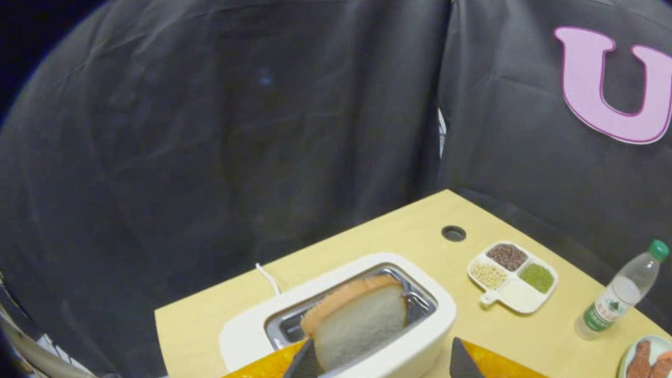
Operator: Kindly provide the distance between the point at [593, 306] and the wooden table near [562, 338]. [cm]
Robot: My estimate is 8.2 centimeters.
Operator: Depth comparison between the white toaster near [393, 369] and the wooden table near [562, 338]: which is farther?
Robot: It's the wooden table.
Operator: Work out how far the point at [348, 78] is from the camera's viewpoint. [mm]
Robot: 649 millimeters, roughly.
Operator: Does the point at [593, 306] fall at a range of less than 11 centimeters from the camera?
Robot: No.
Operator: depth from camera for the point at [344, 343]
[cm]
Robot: The depth is 17.5 centimeters.
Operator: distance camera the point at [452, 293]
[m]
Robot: 0.398 meters, roughly.
